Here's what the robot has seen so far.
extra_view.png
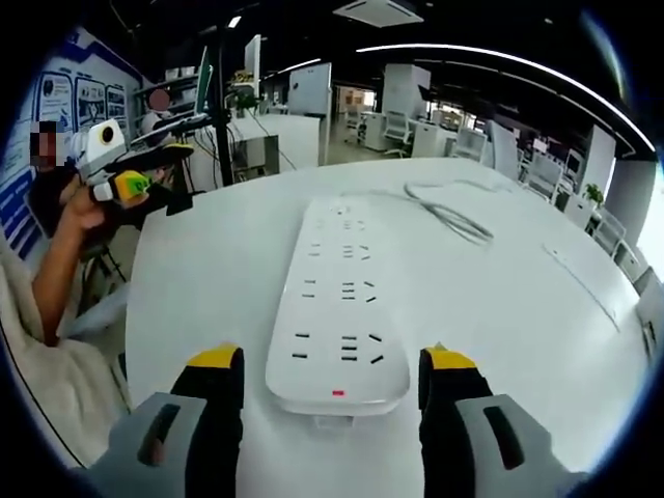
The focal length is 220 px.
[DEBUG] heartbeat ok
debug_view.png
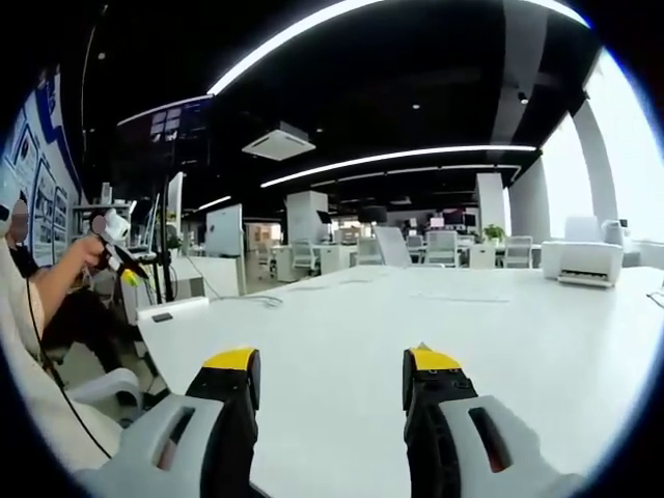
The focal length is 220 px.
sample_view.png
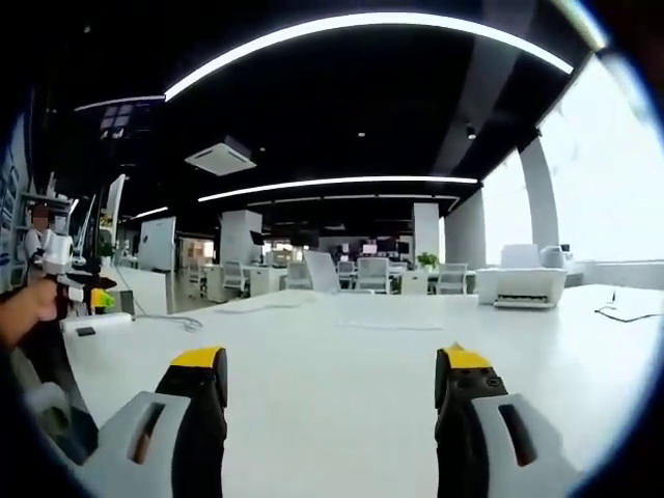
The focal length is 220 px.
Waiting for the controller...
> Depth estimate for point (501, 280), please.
From where the picture was taken, point (501, 280) is about 0.688 m away.
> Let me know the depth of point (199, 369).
The estimated depth of point (199, 369) from the camera is 0.074 m.
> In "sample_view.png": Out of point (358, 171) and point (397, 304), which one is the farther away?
Of point (358, 171) and point (397, 304), the one sitting further away is point (358, 171).
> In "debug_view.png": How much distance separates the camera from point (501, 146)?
The range from the camera to point (501, 146) is 2.774 m.
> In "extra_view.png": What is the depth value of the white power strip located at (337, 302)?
The depth at the white power strip located at (337, 302) is 0.130 m.
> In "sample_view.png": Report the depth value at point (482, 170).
Along the camera's viewing axis, point (482, 170) is 3.351 m out.
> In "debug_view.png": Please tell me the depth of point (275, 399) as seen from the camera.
The distance between the camera and point (275, 399) comes out to 0.190 m.
